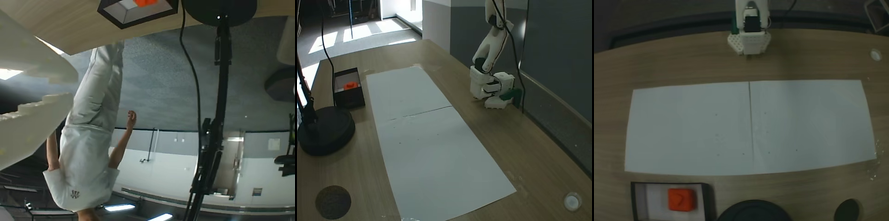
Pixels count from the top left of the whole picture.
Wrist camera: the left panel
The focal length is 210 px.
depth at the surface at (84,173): 713 millimeters
